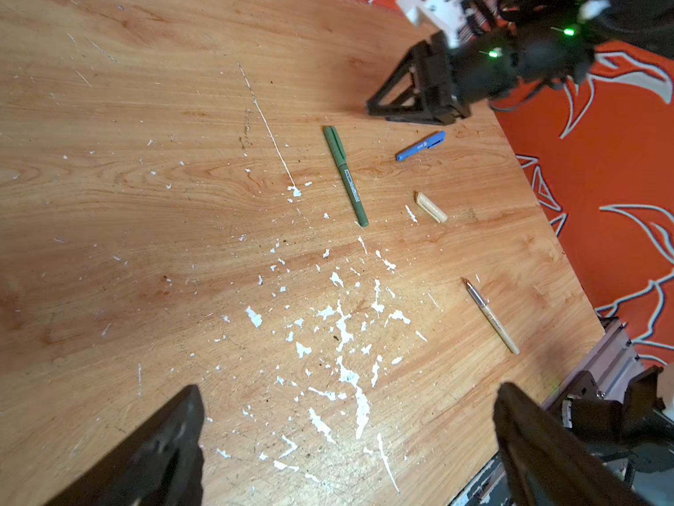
### Moving a pointer rightward across the image, is the green pen @ (331, 134) reached after the bare tan pen @ (471, 288)?
A. no
B. yes
A

### To crop the green pen @ (331, 134) out of the photo while keeping the bare tan pen @ (471, 288), which edge should you trim from: bottom or top?
A. top
B. bottom
A

### Suppose the green pen @ (331, 134) is moved to where the bare tan pen @ (471, 288) now sits. Which way does it go in the image, right or left?
A. left
B. right
B

